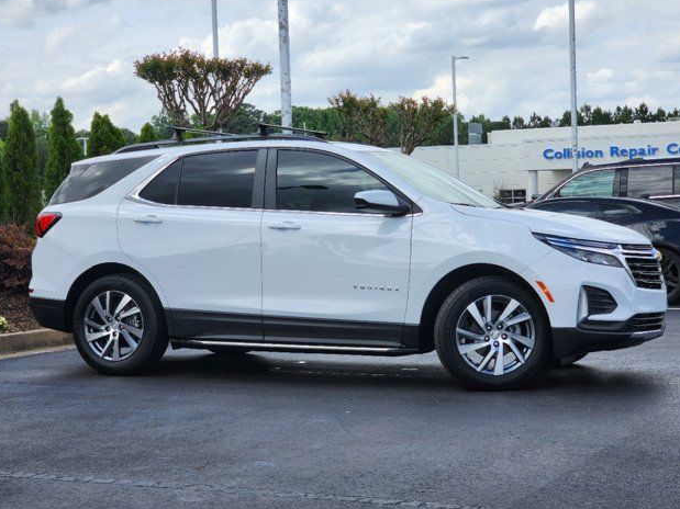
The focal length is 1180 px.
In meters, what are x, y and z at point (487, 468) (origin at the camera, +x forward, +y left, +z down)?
(6.09, -0.76, 1.11)

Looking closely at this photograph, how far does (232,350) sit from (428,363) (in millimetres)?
1698

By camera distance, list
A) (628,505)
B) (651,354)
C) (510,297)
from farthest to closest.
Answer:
(651,354)
(510,297)
(628,505)

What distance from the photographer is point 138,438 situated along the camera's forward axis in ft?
23.2

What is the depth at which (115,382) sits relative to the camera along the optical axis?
929 cm

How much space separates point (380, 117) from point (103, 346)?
187ft

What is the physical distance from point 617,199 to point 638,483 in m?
9.98

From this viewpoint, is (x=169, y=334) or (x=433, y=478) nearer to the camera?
(x=433, y=478)

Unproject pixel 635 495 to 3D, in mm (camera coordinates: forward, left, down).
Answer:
(5510, -1383, 1129)

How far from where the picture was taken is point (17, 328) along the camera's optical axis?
12.4 metres

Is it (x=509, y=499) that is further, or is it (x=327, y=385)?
(x=327, y=385)

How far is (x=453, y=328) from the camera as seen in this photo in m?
8.33

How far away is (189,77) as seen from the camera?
38.2 m

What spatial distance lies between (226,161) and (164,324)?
1384mm

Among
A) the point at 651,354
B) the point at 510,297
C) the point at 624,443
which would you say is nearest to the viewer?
the point at 624,443

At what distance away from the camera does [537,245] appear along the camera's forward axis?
8.25 m

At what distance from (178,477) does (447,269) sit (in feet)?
9.99

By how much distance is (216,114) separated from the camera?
38674mm

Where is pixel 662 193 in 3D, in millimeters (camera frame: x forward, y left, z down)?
(16471, -4518, -853)

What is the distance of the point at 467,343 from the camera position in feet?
27.5

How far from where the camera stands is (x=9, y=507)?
554 centimetres

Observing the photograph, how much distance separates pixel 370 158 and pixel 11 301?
6.52m

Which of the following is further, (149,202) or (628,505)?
(149,202)
